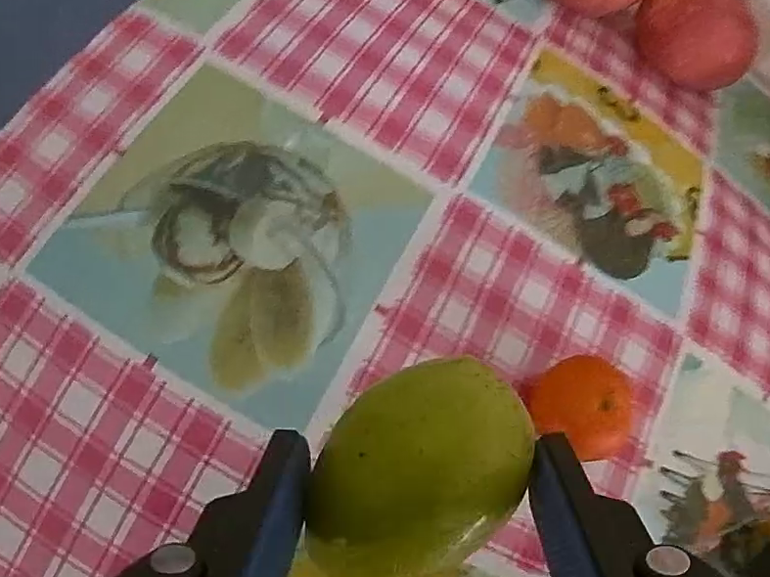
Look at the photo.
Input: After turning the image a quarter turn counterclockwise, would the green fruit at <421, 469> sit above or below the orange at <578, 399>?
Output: Below.
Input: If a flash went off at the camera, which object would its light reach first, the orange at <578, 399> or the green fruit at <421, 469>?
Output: The green fruit.
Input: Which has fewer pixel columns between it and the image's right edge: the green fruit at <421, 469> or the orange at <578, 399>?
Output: The orange.
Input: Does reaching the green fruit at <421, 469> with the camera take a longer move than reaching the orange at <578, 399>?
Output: No.
